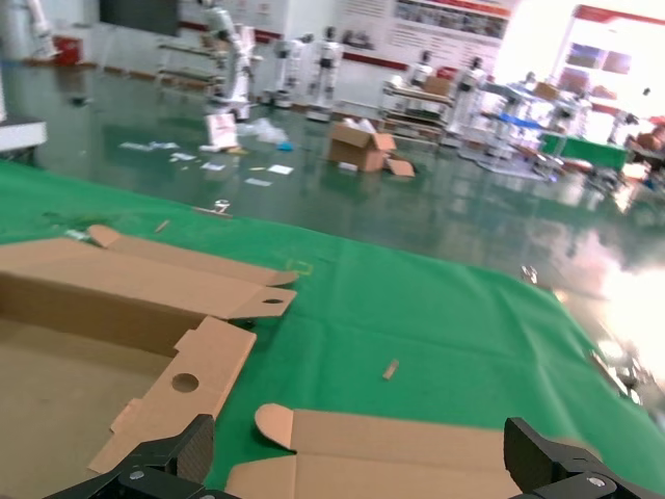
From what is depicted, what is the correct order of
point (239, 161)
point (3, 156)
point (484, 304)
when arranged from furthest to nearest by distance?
point (239, 161)
point (3, 156)
point (484, 304)

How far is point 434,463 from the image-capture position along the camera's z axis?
0.355 meters

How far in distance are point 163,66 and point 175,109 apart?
1156 millimetres

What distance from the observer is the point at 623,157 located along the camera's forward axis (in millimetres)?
4521

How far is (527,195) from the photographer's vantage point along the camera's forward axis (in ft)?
13.835

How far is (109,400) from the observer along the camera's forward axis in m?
0.341

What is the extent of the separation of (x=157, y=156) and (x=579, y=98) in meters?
4.814

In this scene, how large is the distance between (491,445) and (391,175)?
12.740 feet

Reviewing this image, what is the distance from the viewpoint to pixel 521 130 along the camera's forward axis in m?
5.042

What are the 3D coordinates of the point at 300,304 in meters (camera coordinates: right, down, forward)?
(-0.045, 0.069, 0.540)

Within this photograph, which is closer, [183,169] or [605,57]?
[183,169]

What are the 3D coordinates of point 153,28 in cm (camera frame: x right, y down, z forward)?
(-244.0, -300.5, 541.5)

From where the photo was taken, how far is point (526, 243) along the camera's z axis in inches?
122.33

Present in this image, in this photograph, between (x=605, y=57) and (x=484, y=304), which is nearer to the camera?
(x=484, y=304)

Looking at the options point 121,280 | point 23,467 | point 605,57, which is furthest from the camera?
point 605,57

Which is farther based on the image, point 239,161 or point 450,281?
point 239,161

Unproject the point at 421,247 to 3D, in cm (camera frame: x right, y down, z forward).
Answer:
(58.1, -2.8, 273.9)

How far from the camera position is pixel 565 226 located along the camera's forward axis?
11.912 ft

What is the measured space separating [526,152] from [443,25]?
1955mm

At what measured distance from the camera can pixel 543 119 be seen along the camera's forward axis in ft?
15.965

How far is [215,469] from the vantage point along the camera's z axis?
312mm

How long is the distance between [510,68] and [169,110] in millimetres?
4286

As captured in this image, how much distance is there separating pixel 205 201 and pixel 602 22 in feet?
16.740
